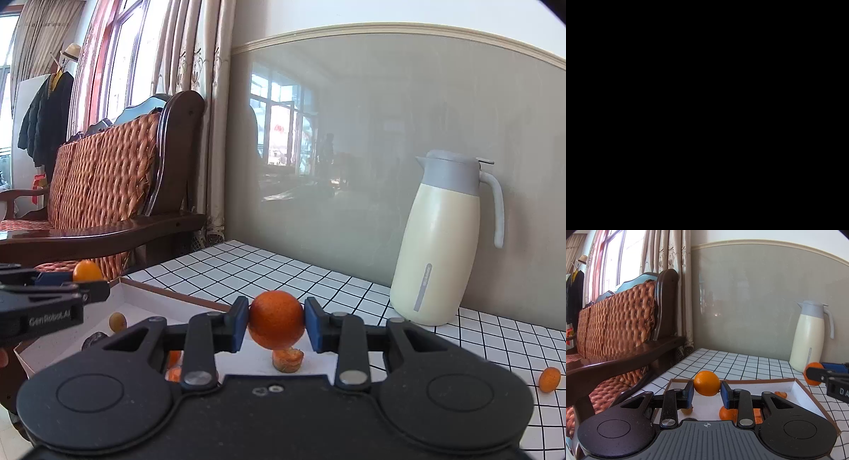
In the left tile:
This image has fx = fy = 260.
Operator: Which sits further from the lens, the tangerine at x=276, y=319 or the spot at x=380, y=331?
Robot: The tangerine at x=276, y=319
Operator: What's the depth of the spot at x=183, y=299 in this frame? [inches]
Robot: 13.0 inches
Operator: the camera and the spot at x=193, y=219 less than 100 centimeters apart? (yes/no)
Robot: Yes
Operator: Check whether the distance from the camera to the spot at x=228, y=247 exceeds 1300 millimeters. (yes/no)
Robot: No
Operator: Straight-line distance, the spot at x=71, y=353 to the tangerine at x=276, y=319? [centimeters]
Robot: 29.6 centimeters
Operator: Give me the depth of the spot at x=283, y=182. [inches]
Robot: 24.9 inches
